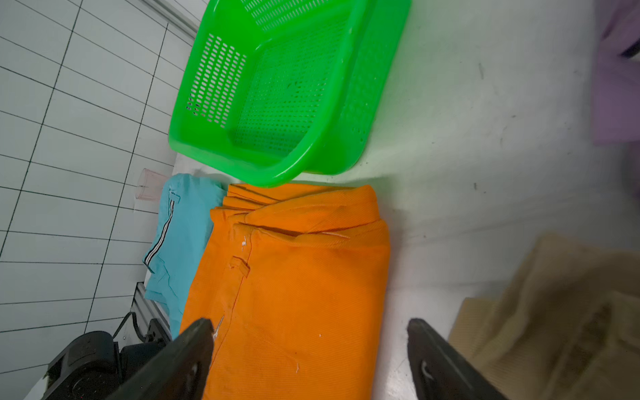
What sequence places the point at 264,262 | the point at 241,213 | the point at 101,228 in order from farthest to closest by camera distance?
1. the point at 101,228
2. the point at 241,213
3. the point at 264,262

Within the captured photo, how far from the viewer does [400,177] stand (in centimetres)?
20.4

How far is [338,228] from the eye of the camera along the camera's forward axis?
21.2 centimetres

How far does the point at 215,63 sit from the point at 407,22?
1.011ft

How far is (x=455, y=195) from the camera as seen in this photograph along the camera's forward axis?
17.3cm

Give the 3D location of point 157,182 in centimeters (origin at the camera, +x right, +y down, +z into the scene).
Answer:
(-42.1, -4.2, 57.5)

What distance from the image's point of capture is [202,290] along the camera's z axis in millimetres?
333

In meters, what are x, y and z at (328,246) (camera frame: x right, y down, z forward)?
(0.007, 0.040, 0.210)

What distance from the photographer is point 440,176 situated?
183 millimetres

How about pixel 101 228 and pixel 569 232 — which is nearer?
pixel 569 232

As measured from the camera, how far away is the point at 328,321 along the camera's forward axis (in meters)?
0.20

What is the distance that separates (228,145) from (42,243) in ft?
1.67

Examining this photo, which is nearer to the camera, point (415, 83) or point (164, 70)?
point (415, 83)

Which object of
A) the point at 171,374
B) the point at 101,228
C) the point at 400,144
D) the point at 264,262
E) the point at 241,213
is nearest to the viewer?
the point at 171,374

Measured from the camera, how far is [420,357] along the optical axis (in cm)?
8.9

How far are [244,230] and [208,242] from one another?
10.5 cm

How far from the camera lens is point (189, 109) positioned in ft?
1.22

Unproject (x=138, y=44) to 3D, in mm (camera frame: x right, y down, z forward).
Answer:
(-488, -388, 595)

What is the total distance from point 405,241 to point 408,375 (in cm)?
9.0

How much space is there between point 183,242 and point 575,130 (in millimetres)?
522

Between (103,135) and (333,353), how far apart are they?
72.7 centimetres

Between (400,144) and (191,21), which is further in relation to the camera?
(191,21)

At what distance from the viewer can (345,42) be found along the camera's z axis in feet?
0.50
